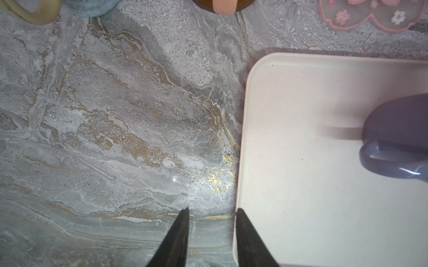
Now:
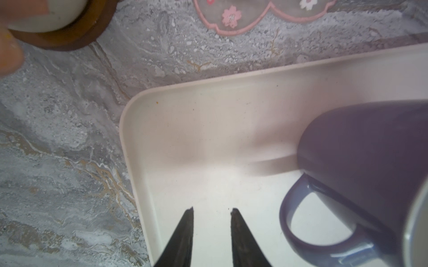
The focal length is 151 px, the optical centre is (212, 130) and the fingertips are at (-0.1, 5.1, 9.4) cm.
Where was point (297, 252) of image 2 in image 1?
[376, 168]
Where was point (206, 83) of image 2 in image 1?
[314, 58]
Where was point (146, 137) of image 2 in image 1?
[257, 89]
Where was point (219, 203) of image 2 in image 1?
[296, 153]
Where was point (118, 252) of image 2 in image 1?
[205, 177]
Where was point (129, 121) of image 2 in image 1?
[253, 74]
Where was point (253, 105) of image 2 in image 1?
[341, 83]
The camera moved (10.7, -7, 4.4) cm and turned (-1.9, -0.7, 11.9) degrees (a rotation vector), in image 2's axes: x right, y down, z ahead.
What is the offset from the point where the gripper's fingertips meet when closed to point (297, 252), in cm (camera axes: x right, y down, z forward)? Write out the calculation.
Match in image 1: (376, 168)
Lens distortion: small
With the camera's turn undone = (376, 168) rotated by (1.9, 0.7, -11.9) degrees = (383, 128)
Disparity in y = 128 − 252 = -124 px
Pixels from centre = 128 − 130 = -2 px
Depth = (focal length × move down − pixels from centre × move ahead) / disparity = (151 × (-7) − (-2) × 4.4) / (-124) = (-1057 − (-8.8)) / (-124) = -1048.2 / (-124) = 8.5 cm
Right of the camera ≈ 4.8 cm
Down from the camera ≈ 6.4 cm
From the fingertips = (right, down, depth) − fingertips = (4.8, 6.4, 8.5) − (-0.1, 5.1, 9.4) = (4.9, 1.3, -0.9) cm
Is that point where the fingertips would close? maybe
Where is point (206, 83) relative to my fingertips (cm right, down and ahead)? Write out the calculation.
Match in image 1: (314, 58)
Lens distortion: small
With the camera's turn undone = (314, 58) rotated by (1.9, 0.7, -11.9) degrees = (301, 31)
Disparity in x = 301 − 206 = 95 px
Pixels from centre = 301 − 212 = 89 px
Depth = (focal length × move right − pixels from centre × move ahead) / disparity = (151 × 10.7 − 89 × 4.4) / 95 = (1615.7 − 391.6) / 95 = 1224.1 / 95 = 12.9 cm
Right of the camera ≈ -0.5 cm
Down from the camera ≈ -3.8 cm
From the fingertips = (right, down, depth) − fingertips = (-0.5, -3.8, 12.9) − (-0.1, 5.1, 9.4) = (-0.4, -8.9, 3.5) cm
Is that point where the fingertips would close? no
